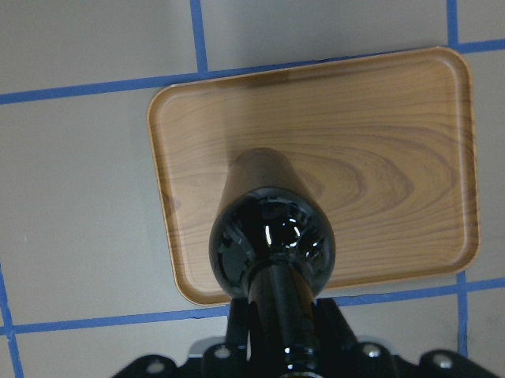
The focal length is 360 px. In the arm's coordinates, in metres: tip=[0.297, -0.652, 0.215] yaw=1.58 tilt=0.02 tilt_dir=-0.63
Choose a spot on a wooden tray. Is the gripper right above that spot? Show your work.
Wooden tray: at (394, 142)
Spot straight below the gripper: (269, 220)
Offset right in the picture ≈ 0.125 m
Offset up in the picture ≈ 0.079 m
Picture right, in the arm's axes = (cos(yaw), sin(yaw)) = (cos(1.58), sin(1.58)) = (-0.009, 1.000)
Picture up, in the arm's axes = (-sin(yaw), cos(yaw)) = (-1.000, -0.009)
Move = offset right * picture right + offset up * picture up = 0.125 * (-0.009, 1.000) + 0.079 * (-1.000, -0.009) = (-0.080, 0.124) m
Target = tip + move = (0.297, -0.652) + (-0.080, 0.124) = (0.217, -0.528) m
Length of the move = sqrt((-0.080)^2 + 0.124^2) = 0.148 m
Lined up (within 0.02 m)? 0.148 >= 0.02, so no
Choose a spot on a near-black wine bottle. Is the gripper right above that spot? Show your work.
Near-black wine bottle: at (272, 240)
Spot straight below the gripper: (269, 220)
Offset right in the picture ≈ -0.004 m
Offset up in the picture ≈ 0.030 m, after correcting for the viewing angle (in raw pixels, the point is below the landing spot)
Picture right, in the arm's axes = (cos(yaw), sin(yaw)) = (cos(1.58), sin(1.58)) = (-0.009, 1.000)
Picture up, in the arm's axes = (-sin(yaw), cos(yaw)) = (-1.000, -0.009)
Move = offset right * picture right + offset up * picture up = -0.004 * (-0.009, 1.000) + 0.030 * (-1.000, -0.009) = (-0.030, -0.004) m
Target = tip + move = (0.297, -0.652) + (-0.030, -0.004) = (0.267, -0.656) m
Length of the move = sqrt((-0.030)^2 + (-0.004)^2) = 0.030 m
Lined up (within 0.02 m)? 0.030 >= 0.02, so no
